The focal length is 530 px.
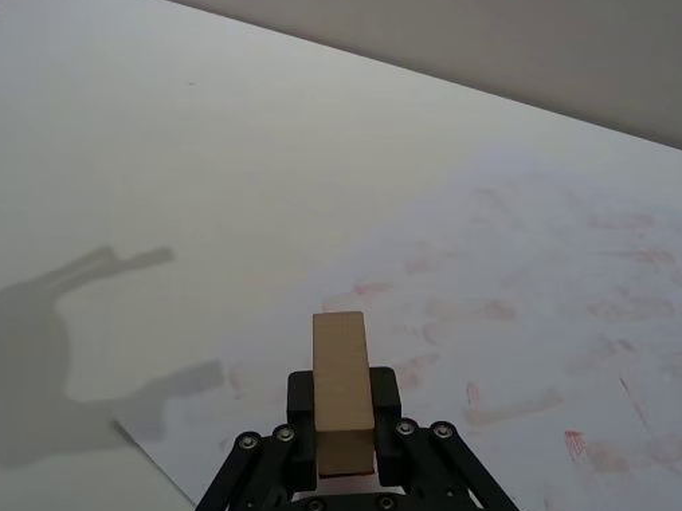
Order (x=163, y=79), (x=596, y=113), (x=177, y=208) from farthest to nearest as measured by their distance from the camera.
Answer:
1. (x=163, y=79)
2. (x=596, y=113)
3. (x=177, y=208)

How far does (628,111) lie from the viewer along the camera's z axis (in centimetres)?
38.6

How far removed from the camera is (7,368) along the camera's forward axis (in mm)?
220

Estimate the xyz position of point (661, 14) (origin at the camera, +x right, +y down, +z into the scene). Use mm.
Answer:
(206, -156, 342)

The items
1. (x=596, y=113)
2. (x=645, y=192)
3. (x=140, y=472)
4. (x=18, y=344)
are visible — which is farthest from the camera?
(x=596, y=113)

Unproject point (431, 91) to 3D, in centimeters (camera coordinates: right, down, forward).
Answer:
(7.3, -13.2, 42.5)

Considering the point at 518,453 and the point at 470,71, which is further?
the point at 470,71

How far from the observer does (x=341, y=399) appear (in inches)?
6.54

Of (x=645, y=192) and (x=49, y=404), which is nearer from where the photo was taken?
(x=49, y=404)

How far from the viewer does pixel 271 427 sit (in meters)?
0.206

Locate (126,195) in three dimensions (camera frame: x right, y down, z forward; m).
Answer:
(-0.130, -0.037, 0.316)

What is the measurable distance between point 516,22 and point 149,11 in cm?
37.5

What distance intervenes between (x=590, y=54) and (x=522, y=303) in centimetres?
22.2

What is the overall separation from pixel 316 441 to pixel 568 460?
10.7 cm

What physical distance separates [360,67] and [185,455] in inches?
14.16

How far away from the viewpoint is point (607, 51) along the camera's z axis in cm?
37.1

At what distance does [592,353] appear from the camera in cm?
24.3

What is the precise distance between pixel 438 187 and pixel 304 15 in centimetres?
26.2

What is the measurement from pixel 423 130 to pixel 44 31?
15.32 inches

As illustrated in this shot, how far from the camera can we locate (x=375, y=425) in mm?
162

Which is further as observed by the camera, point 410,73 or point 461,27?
point 410,73

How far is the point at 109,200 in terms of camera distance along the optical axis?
0.311 meters

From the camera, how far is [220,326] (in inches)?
9.58
